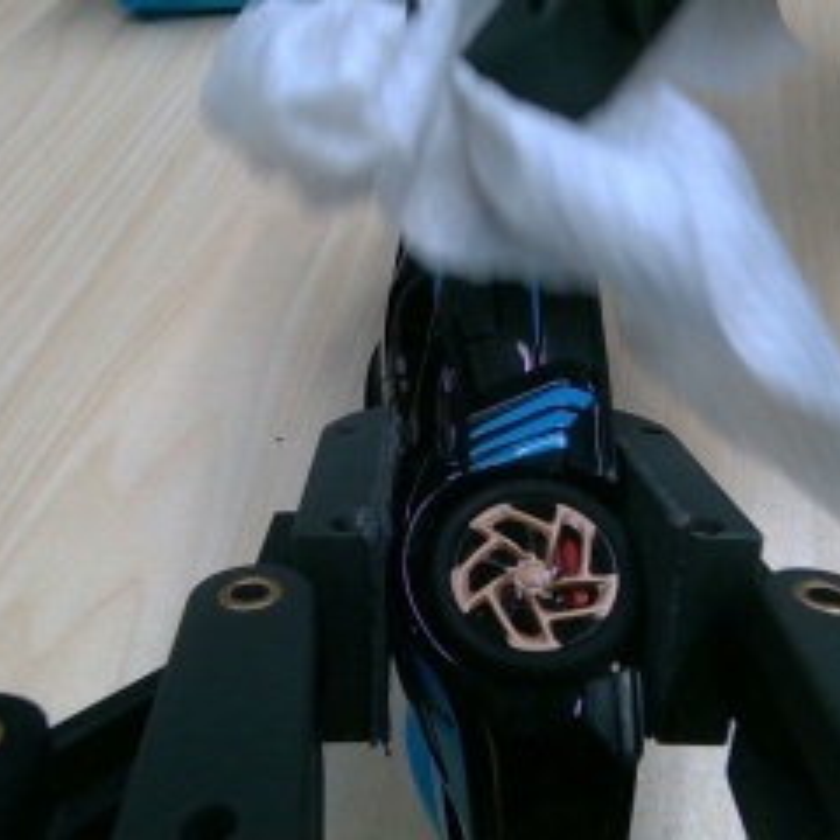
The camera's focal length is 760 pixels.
**Question:** Which is safer from a crop that removes the top part of the photo, the wheel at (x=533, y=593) or the wipe?
(A) the wheel
(B) the wipe
**Answer:** (A) the wheel

**Question:** Was the camera aimed too far right to have the wipe centred?
(A) no
(B) yes
**Answer:** (A) no

**Question:** Sorting by position in the frame with the lowest in the image listed first, which of the wheel or the wipe comes first?
(A) the wipe
(B) the wheel
**Answer:** (B) the wheel

**Question:** In a 1x2 grid whose cells are indexed by increasing x, which cell contains the wipe, column 1 or column 0?
(A) column 1
(B) column 0
**Answer:** (A) column 1

